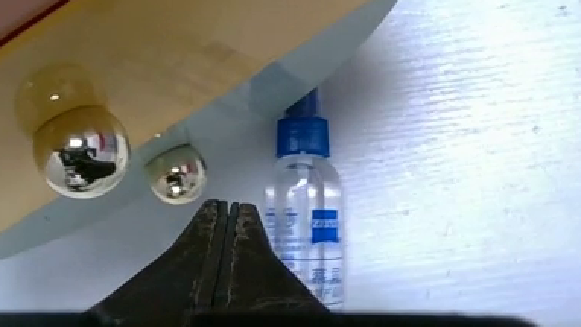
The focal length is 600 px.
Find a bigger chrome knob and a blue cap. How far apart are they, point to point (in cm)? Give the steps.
Bigger chrome knob: pixel (82, 152), depth ≈ 13.5 cm
Blue cap: pixel (301, 130), depth ≈ 25.2 cm
Gap across the image ≈ 6.0 cm
Depth gap = 25.2 − 13.5 = 11.7 cm
Straight-line distance = √(gap across the image² + depth gap²) = √(6.0² + 11.7²) = 13.1 cm
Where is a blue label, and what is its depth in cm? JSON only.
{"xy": [321, 219], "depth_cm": 24.0}
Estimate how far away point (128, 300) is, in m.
0.085
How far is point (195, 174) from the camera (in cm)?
21.9
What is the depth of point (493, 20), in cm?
26.0
